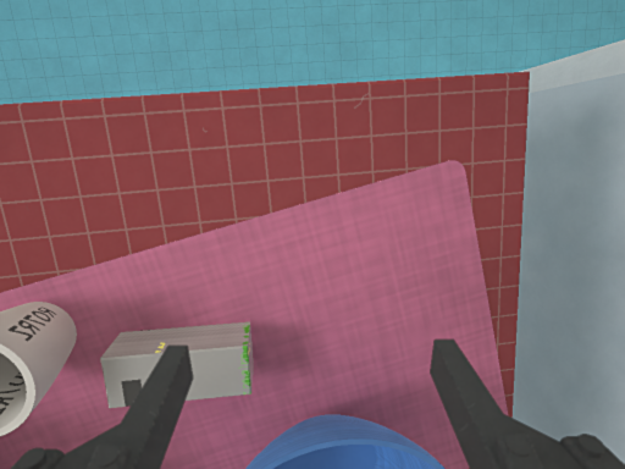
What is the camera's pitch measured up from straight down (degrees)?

14

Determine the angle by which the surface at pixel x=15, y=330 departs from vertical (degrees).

5

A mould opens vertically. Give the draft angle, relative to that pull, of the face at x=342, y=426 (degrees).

23

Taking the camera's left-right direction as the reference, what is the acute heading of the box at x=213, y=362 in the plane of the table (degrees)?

2

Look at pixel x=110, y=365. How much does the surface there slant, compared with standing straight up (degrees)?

89

